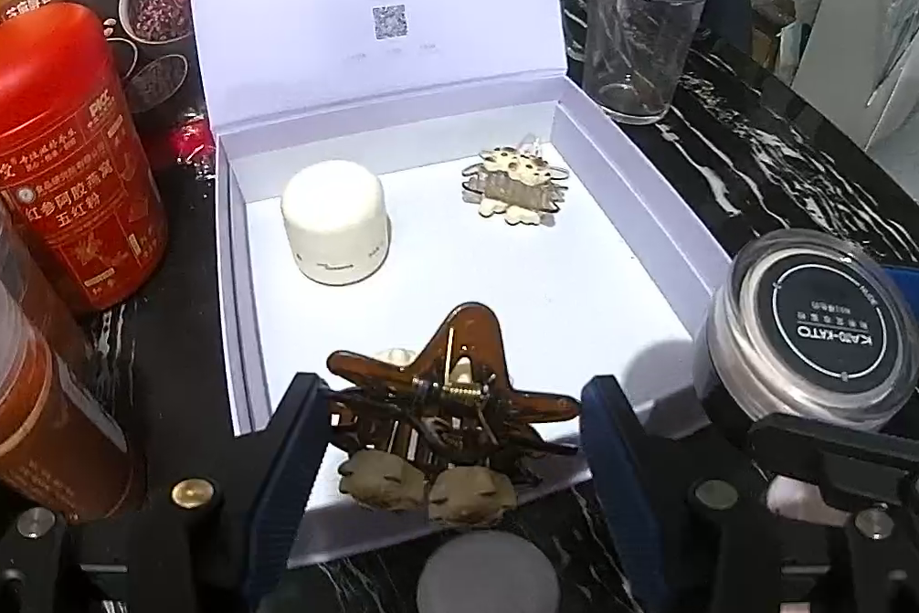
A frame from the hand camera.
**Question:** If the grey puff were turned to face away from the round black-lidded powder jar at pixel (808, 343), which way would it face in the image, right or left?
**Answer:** Left.

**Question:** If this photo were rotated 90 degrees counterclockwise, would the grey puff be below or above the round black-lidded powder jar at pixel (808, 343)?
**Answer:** Below.

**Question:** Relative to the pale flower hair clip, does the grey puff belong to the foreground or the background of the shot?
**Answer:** The foreground.

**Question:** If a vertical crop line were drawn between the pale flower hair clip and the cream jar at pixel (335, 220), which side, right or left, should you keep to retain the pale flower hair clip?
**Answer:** Right.

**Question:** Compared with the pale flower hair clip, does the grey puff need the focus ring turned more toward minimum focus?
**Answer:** Yes.

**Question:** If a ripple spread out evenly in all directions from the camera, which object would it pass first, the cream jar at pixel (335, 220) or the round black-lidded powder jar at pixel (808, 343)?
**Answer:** The round black-lidded powder jar.

